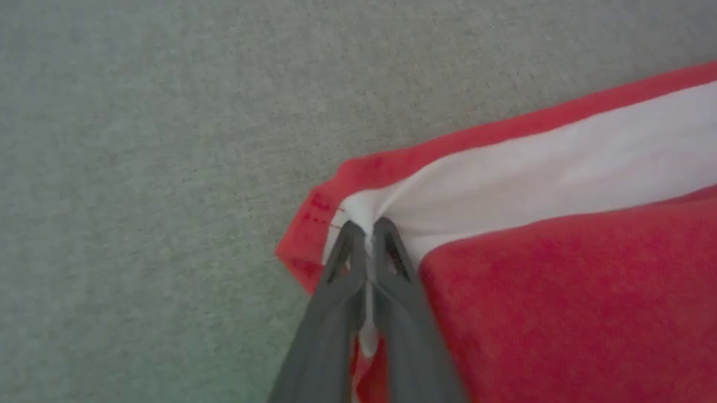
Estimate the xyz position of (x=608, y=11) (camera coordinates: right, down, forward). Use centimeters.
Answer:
(10.8, -8.2, 13.9)

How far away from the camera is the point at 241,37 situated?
0.422 ft

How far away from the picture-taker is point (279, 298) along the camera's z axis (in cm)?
10.3

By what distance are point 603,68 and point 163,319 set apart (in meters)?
0.17

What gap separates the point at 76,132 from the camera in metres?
0.12

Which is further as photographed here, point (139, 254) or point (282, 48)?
point (282, 48)

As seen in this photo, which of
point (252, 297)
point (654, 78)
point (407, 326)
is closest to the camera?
point (407, 326)

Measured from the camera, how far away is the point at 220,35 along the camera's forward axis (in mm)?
129

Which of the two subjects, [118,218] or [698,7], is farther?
[698,7]

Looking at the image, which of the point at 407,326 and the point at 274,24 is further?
the point at 274,24

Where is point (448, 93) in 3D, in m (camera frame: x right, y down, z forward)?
(0.032, -0.039, 0.123)

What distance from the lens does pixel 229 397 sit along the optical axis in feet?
0.32

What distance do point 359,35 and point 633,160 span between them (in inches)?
4.25

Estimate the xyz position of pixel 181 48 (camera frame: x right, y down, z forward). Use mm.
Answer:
(-64, -55, 127)

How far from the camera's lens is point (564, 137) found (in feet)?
0.38

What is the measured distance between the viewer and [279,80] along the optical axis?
0.404ft

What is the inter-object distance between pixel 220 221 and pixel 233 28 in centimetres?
7.3

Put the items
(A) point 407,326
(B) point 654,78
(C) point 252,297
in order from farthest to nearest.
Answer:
1. (B) point 654,78
2. (C) point 252,297
3. (A) point 407,326

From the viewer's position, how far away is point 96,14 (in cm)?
13.2

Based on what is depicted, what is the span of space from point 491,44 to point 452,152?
53 mm

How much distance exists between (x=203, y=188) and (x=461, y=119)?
0.09 metres

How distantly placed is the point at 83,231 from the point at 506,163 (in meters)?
0.13

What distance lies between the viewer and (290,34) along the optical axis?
5.09 inches
